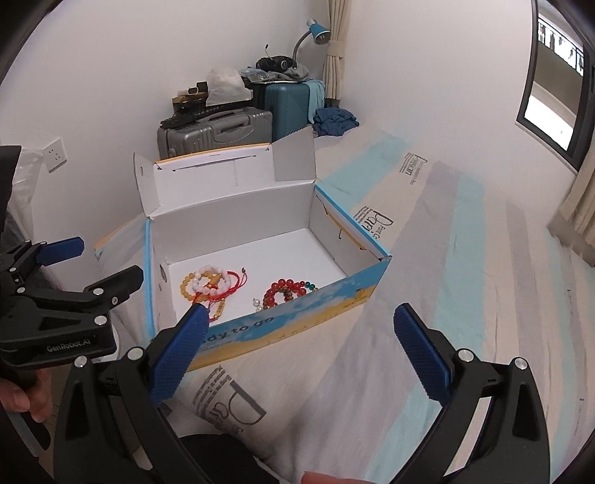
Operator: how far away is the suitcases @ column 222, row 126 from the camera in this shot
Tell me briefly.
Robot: 71.6 cm, roughly.
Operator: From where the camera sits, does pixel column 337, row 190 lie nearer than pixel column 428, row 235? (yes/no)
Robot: no
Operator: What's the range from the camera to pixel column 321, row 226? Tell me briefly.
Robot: Close to 48.0 cm.
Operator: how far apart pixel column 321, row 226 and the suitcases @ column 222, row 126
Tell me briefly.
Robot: Straight line: 55.9 cm.
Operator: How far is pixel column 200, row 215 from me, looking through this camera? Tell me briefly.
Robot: About 38.0 cm.
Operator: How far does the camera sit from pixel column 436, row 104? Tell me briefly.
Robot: Around 84.9 cm.
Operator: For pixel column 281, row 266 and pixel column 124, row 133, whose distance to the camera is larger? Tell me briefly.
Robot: Farther: pixel column 124, row 133
